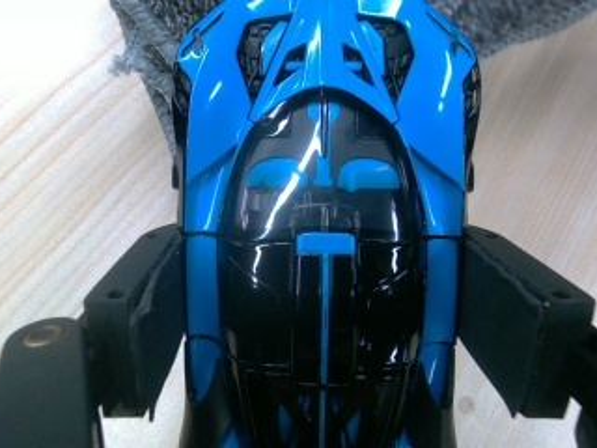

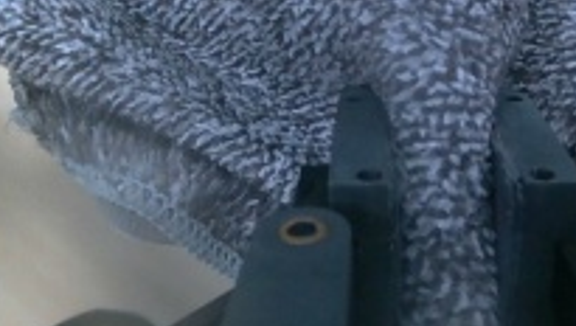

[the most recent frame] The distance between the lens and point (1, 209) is nine inches.
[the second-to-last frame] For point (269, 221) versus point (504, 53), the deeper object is point (504, 53).
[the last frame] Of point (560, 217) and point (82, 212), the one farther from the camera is point (82, 212).
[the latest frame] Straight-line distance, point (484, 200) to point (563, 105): one inch.
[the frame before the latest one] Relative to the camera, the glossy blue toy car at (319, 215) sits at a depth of three inches.
